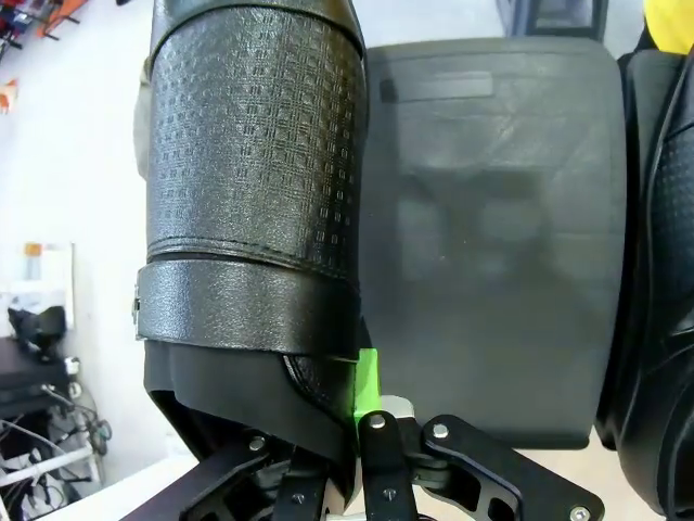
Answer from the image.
<question>i need the depth for the surface at column 76, row 134
(in cm) Answer in a sentence.</question>
<answer>That's 193.9 cm.</answer>
<question>what depth is the surface at column 496, row 459 at
(in cm) Tell me briefly.</question>
<answer>Around 8.3 cm.</answer>
<question>Let me know how far beyond the surface at column 253, row 293 the surface at column 632, row 275 sits along the viewing direction. (in cm) Answer in a sentence.</question>
<answer>The surface at column 632, row 275 sits 9.7 cm further back.</answer>
<question>Give the depth of the surface at column 638, row 328 relative to the camera. (in cm) Answer in a sentence.</question>
<answer>The camera is 17.1 cm from the surface at column 638, row 328.</answer>
<question>Does the surface at column 684, row 202 or the surface at column 214, row 371 sit farther from the camera? Tell me briefly.</question>
<answer>The surface at column 684, row 202, I'd say.</answer>
<question>how far between the surface at column 638, row 328 and the surface at column 214, row 371
(in cm) Tell me briefly.</question>
<answer>~20.7 cm</answer>
